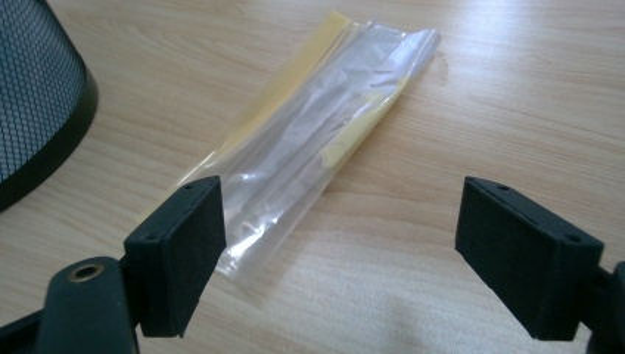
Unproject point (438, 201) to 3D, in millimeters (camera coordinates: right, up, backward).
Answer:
(65, -13, -165)

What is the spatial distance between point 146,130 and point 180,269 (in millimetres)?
168

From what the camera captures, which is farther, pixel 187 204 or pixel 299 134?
pixel 299 134

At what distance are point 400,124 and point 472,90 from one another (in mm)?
60

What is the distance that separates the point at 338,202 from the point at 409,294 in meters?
0.055

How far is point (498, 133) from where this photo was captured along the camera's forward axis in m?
0.190

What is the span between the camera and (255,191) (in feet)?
0.567

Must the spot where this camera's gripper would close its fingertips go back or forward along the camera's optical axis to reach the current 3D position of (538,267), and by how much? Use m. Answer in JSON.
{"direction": "back", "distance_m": 0.045}

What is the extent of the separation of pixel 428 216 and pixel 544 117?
108 millimetres

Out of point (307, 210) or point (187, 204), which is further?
point (307, 210)

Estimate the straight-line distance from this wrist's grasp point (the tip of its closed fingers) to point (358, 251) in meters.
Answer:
0.051

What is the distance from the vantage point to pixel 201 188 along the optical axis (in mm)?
87

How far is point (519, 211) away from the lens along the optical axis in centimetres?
7.4

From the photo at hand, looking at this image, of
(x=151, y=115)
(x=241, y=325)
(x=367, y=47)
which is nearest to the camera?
(x=241, y=325)

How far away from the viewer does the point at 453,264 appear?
145 mm

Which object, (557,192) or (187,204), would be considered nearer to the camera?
(187,204)

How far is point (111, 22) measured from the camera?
0.980ft

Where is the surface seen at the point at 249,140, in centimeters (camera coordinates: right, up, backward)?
(-3.8, 2.2, -19.6)

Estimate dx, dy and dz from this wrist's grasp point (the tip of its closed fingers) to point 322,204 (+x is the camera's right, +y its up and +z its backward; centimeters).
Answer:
(-0.4, -0.8, -5.6)

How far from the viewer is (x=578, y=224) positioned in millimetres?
153

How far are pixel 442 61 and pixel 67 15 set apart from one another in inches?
13.84

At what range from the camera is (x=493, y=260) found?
0.269ft

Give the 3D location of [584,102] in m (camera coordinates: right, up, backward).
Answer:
(0.172, 0.047, -0.201)

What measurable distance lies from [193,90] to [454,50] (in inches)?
7.69

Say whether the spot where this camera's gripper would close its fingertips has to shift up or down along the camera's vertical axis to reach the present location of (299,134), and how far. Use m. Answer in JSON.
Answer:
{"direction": "up", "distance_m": 0.032}

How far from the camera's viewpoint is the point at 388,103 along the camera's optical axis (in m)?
0.196

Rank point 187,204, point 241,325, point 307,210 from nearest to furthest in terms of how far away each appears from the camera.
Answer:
point 187,204, point 241,325, point 307,210
